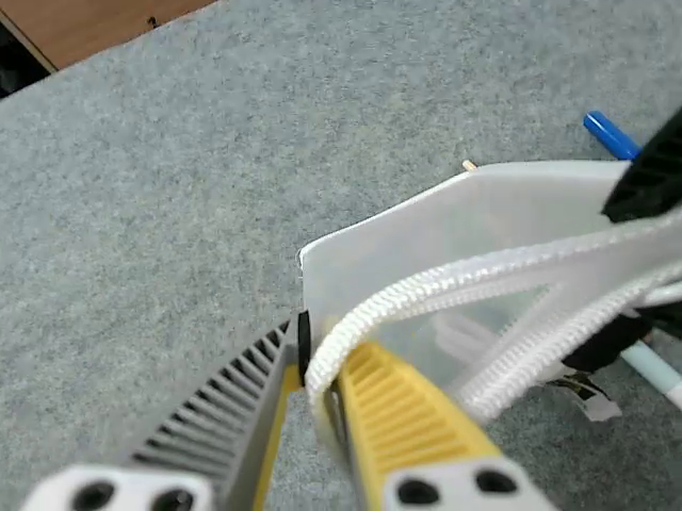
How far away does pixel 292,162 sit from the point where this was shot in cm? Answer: 34.3 centimetres.
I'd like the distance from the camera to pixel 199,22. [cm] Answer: It's about 43.4 centimetres away.
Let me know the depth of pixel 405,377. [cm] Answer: About 10.3 centimetres from the camera.
